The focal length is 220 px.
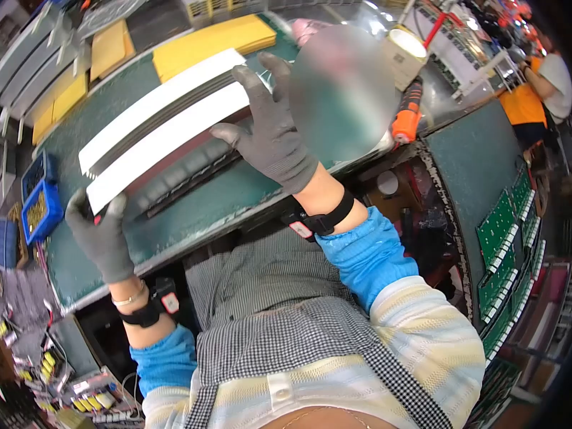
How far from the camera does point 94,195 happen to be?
21.7cm

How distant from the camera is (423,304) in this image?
0.652 feet

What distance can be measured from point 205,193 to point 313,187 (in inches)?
7.24

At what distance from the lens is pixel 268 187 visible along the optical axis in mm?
355

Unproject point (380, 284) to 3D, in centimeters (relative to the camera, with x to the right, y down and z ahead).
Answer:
(12.8, 9.1, 26.3)

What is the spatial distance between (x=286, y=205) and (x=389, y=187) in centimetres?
60.7

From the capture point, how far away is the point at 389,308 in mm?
227

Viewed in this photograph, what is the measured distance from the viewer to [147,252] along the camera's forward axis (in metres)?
0.32

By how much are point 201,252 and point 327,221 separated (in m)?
0.31

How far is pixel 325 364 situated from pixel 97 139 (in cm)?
42.5

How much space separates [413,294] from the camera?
0.22m

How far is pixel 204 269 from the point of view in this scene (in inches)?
17.77

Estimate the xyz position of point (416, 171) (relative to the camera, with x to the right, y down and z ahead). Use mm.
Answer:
(479, -152, 686)

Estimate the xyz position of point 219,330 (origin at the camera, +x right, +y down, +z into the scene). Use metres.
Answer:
(-0.087, 0.158, 0.259)

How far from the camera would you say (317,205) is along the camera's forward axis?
289mm

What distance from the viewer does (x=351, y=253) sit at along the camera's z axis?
0.30 m

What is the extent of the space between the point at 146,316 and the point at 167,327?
4.8cm

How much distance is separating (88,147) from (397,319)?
48.3 cm
